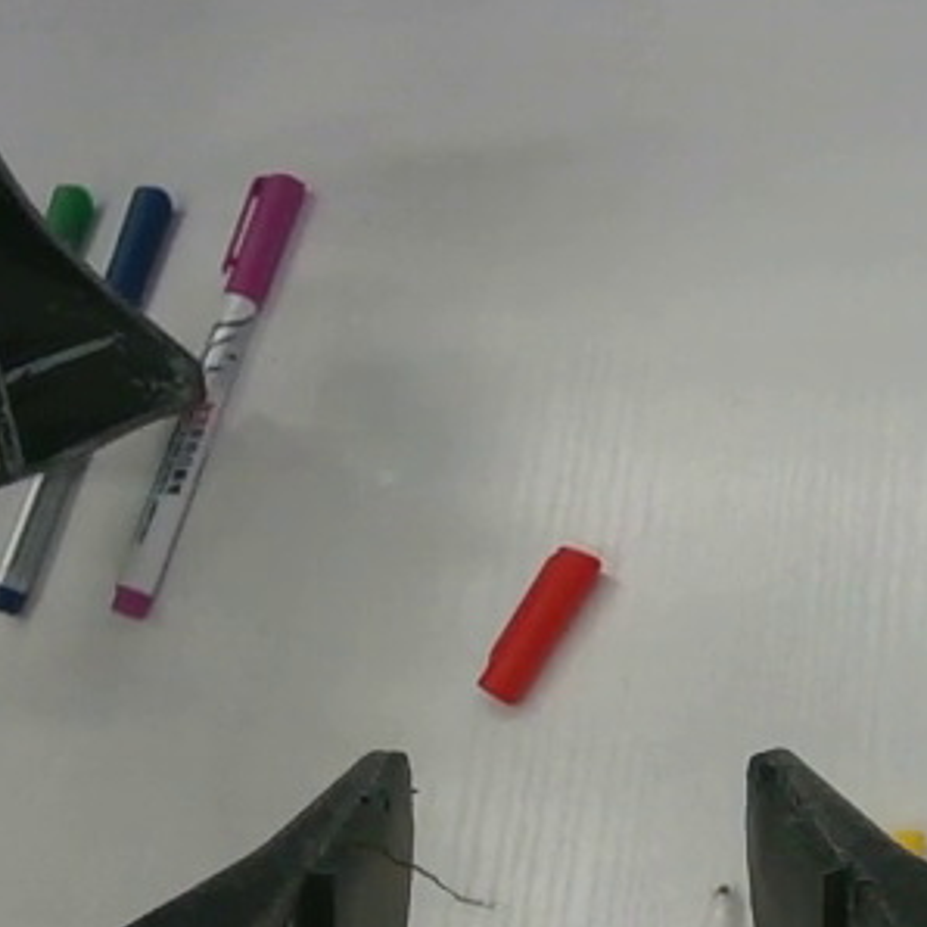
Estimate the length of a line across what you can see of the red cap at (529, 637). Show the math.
Physical size ≈ 4.2 cm
Endpoints: (492, 695), (585, 552)
Size in the image = √((585 - 492)² + (695 - 552)²) = 171 px
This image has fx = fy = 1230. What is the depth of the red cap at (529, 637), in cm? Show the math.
Distance from the camera = focal length × physical size / size in the image = 1230 × 4.2 / 171 = 30.2 cm
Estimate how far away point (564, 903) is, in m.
0.286
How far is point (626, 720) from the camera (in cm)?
29.3
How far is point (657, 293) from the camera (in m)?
0.321
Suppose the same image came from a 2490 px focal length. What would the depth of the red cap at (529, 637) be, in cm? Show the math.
Distance from the camera = focal length × physical size / size in the image = 2490 × 4.2 / 171 = 61.2 cm
